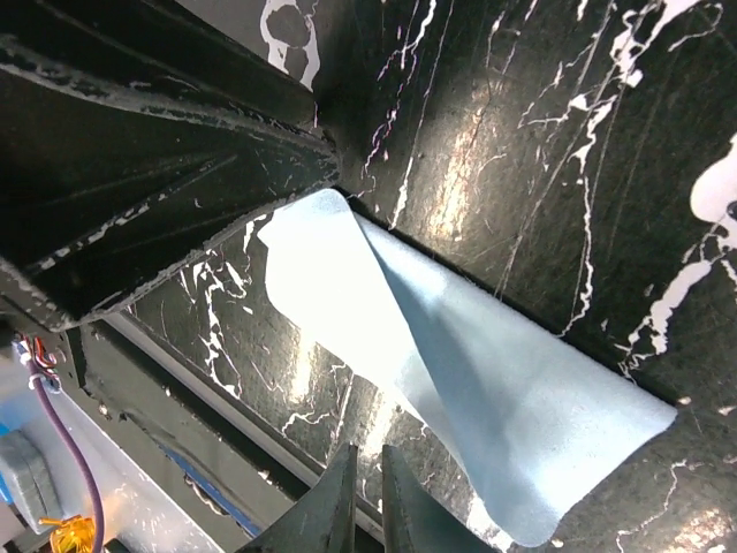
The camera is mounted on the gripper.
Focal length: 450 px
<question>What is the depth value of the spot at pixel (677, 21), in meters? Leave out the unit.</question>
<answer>0.079</answer>
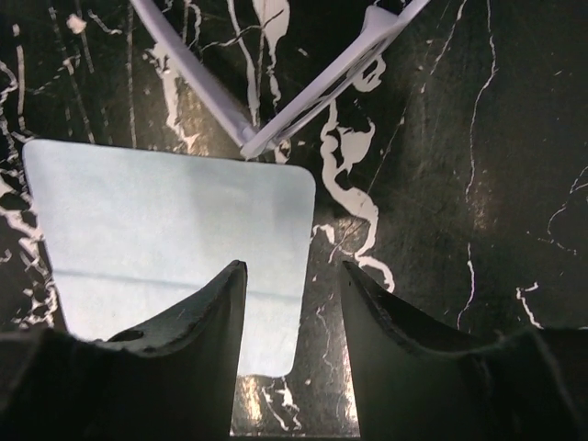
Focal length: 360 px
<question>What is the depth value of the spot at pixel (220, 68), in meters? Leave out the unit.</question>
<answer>0.148</answer>
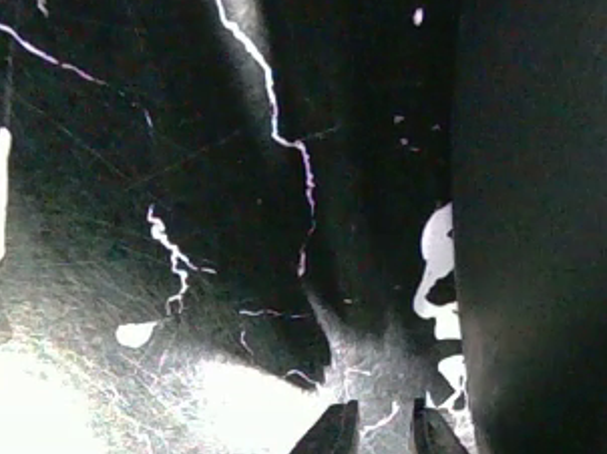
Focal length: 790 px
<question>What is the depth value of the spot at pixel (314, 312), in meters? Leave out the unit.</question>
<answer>0.137</answer>
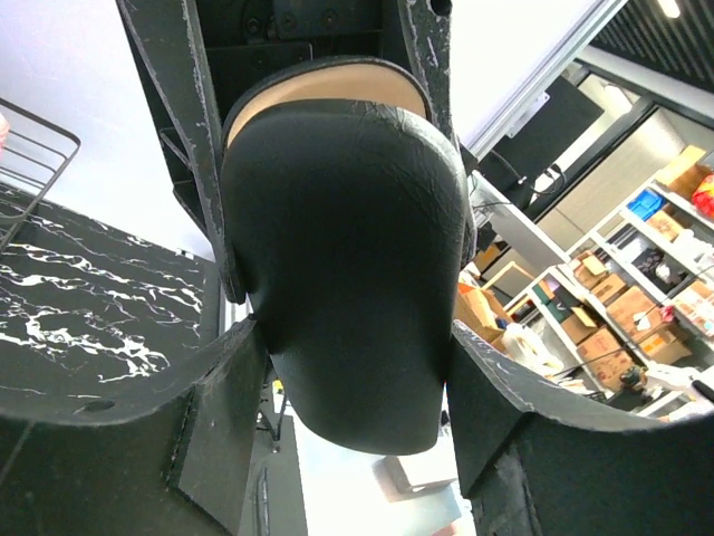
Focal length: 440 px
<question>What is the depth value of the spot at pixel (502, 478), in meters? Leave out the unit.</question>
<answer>0.087</answer>
